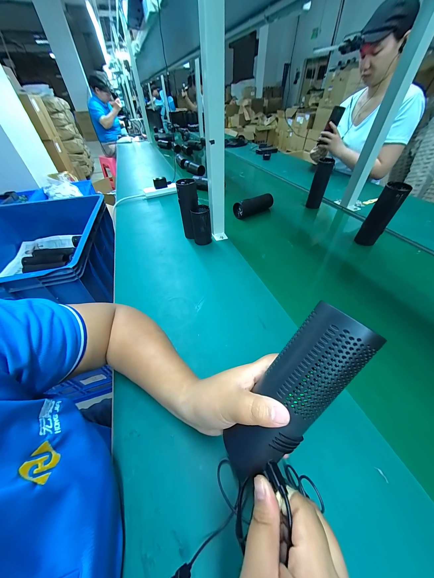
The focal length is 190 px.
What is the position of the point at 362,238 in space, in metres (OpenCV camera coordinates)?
(0.440, -0.152, 0.590)

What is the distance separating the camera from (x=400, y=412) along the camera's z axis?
0.445 m

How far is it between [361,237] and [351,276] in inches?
4.82

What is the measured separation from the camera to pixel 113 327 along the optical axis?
0.289 metres

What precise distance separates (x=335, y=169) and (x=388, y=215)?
0.725 meters

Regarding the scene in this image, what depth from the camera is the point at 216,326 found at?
39.2 centimetres

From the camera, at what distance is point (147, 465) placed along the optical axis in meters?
0.253

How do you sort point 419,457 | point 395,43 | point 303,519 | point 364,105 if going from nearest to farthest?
point 303,519 → point 419,457 → point 395,43 → point 364,105

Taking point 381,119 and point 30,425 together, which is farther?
point 381,119

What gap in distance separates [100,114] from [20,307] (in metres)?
2.755

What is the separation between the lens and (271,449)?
0.165 metres

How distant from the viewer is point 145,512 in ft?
0.738

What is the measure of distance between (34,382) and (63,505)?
0.346ft

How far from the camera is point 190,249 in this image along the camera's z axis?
589 millimetres

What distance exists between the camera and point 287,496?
150mm

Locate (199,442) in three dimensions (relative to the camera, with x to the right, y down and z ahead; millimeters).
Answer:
(-24, 209, 264)

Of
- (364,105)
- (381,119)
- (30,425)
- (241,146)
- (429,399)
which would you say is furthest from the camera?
(241,146)

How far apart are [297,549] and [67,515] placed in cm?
17.9

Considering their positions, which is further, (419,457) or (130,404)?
(419,457)

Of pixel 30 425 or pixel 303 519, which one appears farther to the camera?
pixel 30 425

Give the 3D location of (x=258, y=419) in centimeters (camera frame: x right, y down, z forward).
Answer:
(3.3, 10.4, 15.6)

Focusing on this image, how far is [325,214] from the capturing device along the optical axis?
4.121 ft

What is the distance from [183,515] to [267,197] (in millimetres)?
854
